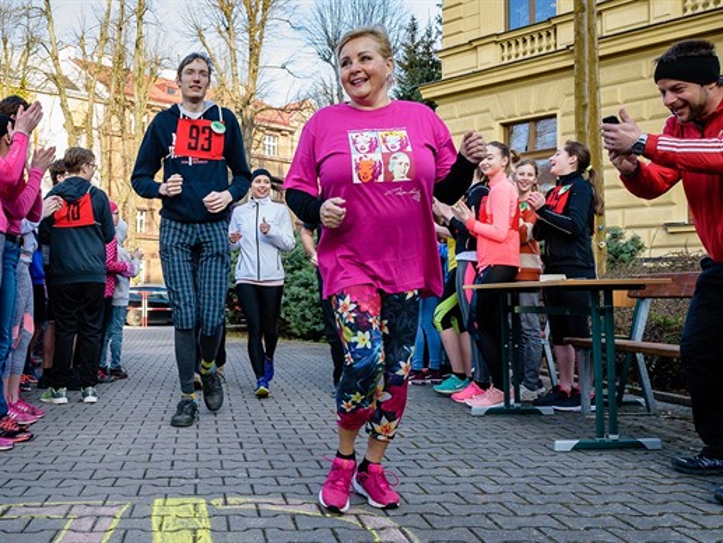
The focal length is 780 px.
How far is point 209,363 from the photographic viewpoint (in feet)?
20.2

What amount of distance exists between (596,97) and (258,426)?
25.1 ft

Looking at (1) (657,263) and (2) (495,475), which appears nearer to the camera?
(2) (495,475)

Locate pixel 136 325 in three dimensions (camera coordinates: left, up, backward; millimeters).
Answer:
(7718, -1846, -26564)

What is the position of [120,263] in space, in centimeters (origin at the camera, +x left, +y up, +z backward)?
(278, 9, -896)

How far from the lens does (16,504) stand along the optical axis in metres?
3.55

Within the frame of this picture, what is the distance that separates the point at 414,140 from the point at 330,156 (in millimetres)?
411

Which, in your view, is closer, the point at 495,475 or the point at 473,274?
the point at 495,475

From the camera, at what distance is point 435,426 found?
237 inches

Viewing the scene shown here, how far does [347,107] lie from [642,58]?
586 inches

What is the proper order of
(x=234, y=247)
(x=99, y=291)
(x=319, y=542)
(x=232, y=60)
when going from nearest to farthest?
(x=319, y=542) < (x=99, y=291) < (x=234, y=247) < (x=232, y=60)

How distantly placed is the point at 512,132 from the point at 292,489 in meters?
17.3

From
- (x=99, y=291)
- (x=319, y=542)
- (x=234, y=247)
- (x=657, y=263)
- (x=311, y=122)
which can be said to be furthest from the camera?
(x=657, y=263)

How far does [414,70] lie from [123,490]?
3047 centimetres

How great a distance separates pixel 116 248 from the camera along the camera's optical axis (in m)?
9.16

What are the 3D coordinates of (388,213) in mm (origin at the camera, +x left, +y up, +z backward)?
(-126, 276, -3714)

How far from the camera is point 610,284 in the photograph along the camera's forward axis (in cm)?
488

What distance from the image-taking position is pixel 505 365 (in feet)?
21.4

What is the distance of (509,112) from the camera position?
19.7 meters

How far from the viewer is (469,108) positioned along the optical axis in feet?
68.2

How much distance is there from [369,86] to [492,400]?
3.87 meters

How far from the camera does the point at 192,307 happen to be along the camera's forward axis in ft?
19.3
